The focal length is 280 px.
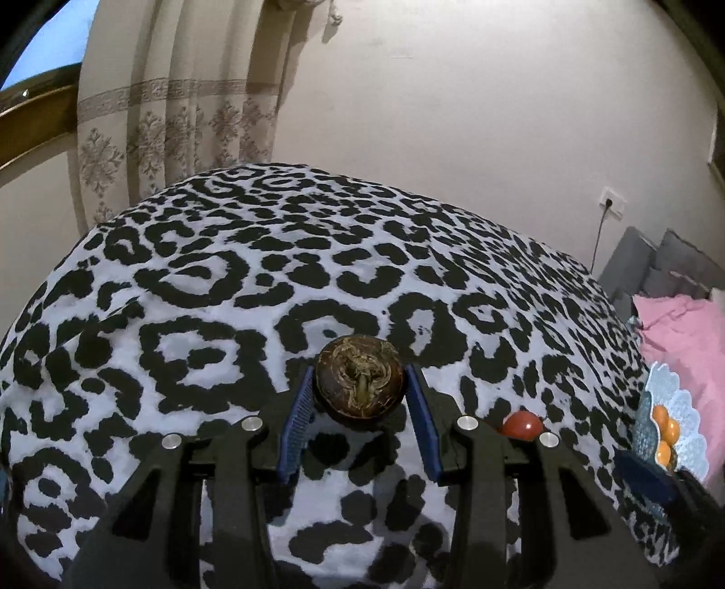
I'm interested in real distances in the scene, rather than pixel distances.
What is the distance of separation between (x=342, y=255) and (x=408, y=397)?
170 millimetres

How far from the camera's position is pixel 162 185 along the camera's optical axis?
17.76 inches

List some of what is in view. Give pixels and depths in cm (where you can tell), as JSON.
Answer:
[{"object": "bed", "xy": [227, 272], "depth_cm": 20.4}, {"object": "round brown fruit", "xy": [360, 383], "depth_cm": 10.4}, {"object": "pink pillow", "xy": [675, 326]}, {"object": "patterned curtain", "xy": [181, 113], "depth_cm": 43.2}]

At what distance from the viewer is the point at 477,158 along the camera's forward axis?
3.002ft

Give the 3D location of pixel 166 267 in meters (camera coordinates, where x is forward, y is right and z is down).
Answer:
(0.186, -0.156, -0.025)

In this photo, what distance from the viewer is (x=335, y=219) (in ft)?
1.010

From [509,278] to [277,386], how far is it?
0.286m

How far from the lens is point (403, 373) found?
0.371 ft

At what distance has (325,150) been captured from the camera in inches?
40.08

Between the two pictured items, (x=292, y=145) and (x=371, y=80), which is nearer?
(x=371, y=80)

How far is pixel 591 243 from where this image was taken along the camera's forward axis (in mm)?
964

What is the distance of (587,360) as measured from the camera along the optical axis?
22.4cm

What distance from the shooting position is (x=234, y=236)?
23.9 cm

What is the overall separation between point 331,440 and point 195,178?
1.238ft

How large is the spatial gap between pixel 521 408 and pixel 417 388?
13.6 cm

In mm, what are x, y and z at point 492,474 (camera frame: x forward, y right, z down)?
(55, 34, 45)

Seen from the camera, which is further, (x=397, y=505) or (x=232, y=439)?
(x=397, y=505)

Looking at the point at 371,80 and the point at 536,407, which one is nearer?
the point at 536,407
